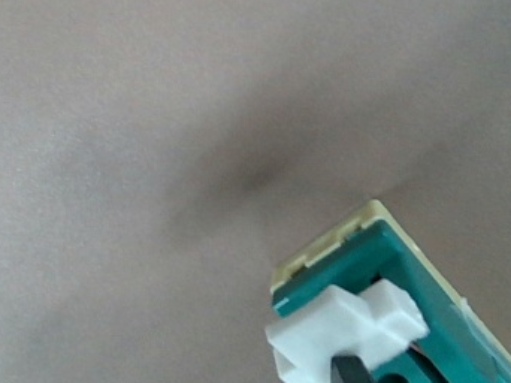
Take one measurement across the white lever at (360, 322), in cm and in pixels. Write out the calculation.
Real size ≈ 4.1 cm
Edge pixels: (277, 370), (408, 295)
Size in pixels = √((408 - 277)² + (370 - 295)²) = 151 px
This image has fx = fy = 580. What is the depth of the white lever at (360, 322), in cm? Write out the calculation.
Depth = focal length · real size / size in pixels = 580 · 4.1 / 151 = 15.7 cm
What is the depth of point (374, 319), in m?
0.148
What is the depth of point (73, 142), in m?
0.204
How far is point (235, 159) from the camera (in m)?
0.193
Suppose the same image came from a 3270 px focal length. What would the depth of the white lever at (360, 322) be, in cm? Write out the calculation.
Depth = focal length · real size / size in pixels = 3270 · 4.1 / 151 = 88.8 cm
